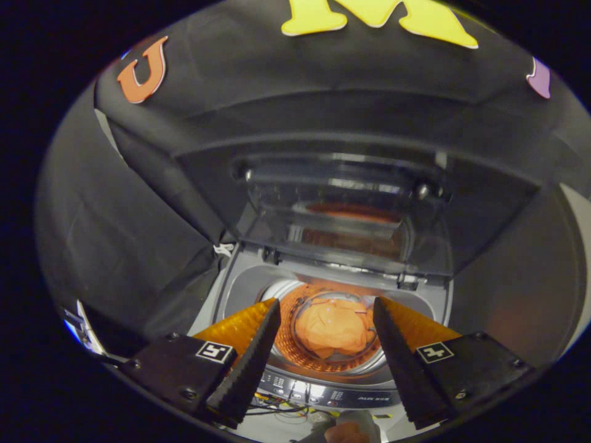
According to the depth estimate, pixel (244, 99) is 39 centimeters from the camera.
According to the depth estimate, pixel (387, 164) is 12 centimeters from the camera.
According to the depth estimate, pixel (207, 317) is 104 centimeters from the camera.
